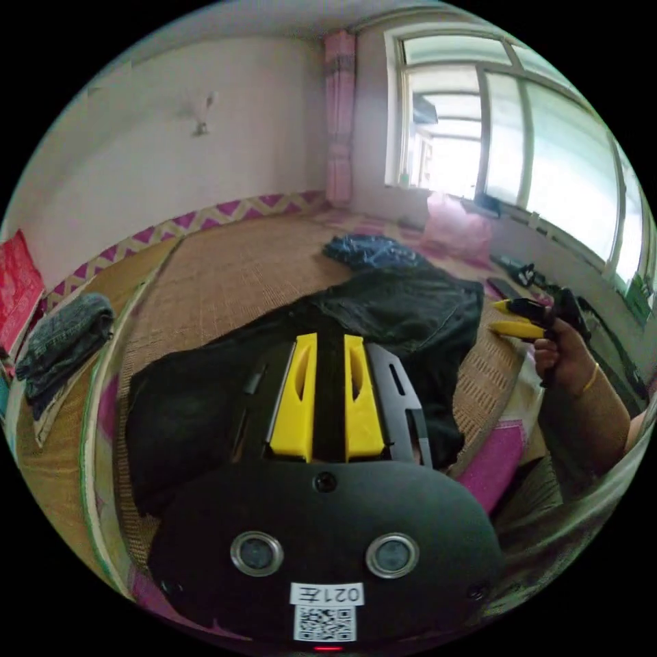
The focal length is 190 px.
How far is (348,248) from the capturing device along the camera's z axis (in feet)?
1.78

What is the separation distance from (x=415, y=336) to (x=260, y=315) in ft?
0.91

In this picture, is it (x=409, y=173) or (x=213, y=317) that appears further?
(x=409, y=173)

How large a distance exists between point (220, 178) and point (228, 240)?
868 millimetres

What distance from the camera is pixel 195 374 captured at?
8.68 inches

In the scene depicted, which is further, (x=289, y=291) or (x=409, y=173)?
(x=409, y=173)

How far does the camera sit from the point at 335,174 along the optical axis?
4.138ft

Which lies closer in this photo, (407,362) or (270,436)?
(270,436)

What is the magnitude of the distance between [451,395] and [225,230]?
1418mm

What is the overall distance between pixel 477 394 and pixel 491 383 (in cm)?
4.4

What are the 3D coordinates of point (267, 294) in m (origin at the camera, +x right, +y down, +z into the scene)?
(-0.145, -0.091, 0.419)

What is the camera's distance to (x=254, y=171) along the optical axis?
3.848ft

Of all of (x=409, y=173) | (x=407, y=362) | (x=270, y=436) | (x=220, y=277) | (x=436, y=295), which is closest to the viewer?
(x=270, y=436)

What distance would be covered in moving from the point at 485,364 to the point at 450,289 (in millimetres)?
185

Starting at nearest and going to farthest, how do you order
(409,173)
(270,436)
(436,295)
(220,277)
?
(270,436)
(436,295)
(220,277)
(409,173)

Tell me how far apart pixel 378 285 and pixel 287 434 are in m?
0.38

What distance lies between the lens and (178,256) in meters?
0.71

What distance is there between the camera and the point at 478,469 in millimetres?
151

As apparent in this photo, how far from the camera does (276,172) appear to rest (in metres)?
1.27

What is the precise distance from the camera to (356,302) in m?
0.36

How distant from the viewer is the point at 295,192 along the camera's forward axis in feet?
4.78

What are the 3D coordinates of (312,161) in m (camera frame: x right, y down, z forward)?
(-0.172, -1.568, 1.331)

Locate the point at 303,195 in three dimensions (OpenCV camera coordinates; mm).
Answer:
(-257, -1285, 1503)
